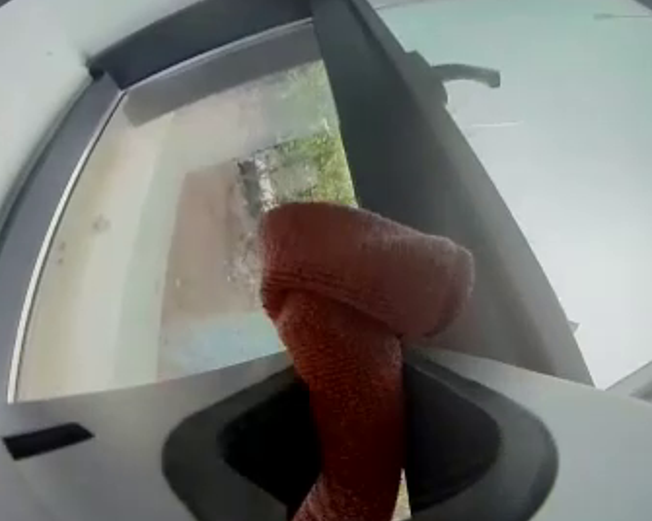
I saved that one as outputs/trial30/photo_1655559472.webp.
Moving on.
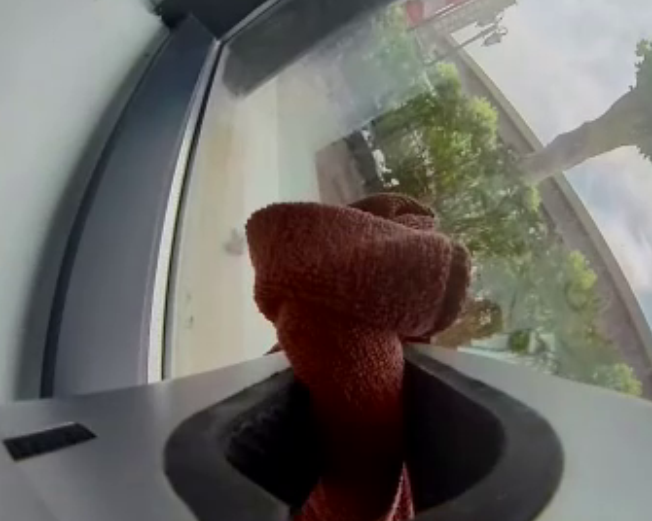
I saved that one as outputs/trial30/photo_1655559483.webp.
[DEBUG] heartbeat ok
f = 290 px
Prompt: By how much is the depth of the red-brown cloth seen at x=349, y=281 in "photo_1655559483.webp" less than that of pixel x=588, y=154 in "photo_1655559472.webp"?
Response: 160 millimetres

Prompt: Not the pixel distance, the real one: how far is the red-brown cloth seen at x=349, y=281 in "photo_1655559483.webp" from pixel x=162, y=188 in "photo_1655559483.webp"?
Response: Around 278 millimetres

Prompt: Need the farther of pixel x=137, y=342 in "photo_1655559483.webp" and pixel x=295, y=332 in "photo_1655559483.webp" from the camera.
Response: Pixel x=137, y=342 in "photo_1655559483.webp"

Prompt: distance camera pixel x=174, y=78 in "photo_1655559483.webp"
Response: Around 327 millimetres

